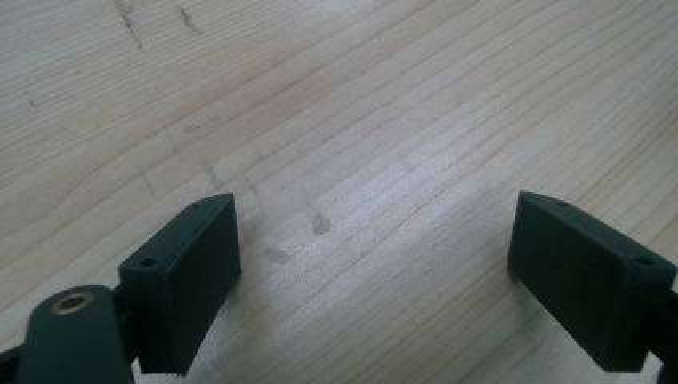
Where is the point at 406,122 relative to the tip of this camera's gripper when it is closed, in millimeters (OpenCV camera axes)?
(14, -32, 7)

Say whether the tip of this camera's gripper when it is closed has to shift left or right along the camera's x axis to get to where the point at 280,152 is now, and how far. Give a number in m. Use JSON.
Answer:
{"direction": "left", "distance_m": 0.029}

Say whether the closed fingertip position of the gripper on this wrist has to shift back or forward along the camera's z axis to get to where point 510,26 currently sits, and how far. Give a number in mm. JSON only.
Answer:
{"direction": "forward", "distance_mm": 23}

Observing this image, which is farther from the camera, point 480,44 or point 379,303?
point 480,44

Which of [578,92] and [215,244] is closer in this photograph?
[215,244]

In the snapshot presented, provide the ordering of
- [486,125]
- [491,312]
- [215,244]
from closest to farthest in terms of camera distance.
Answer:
1. [215,244]
2. [491,312]
3. [486,125]

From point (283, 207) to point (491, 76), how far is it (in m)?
0.090

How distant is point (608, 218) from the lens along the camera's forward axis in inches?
4.22

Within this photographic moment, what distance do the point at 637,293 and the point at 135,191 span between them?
0.129 meters

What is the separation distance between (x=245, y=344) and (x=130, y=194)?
2.39 inches

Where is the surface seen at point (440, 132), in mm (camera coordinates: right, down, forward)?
(35, -21, 119)

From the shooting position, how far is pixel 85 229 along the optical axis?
0.107 m

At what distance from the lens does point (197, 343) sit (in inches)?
2.74

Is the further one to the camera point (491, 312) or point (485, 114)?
point (485, 114)

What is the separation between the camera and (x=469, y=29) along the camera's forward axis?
0.136 metres

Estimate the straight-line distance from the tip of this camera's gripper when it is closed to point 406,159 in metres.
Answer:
0.023

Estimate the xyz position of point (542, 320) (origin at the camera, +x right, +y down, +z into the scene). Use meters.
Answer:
(0.057, 0.036, 0.097)

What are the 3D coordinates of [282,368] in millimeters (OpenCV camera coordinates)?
(-16, 48, 94)

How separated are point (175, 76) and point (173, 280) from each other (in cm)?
9.5

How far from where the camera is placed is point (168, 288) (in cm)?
6.0

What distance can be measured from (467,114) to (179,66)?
107mm

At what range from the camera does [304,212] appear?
0.109 meters

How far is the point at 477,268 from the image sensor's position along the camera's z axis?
10.3 centimetres

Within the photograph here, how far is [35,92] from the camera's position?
126 mm

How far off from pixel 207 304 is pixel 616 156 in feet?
0.436

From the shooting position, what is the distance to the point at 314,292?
101mm

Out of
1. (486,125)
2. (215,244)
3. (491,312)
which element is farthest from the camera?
(486,125)
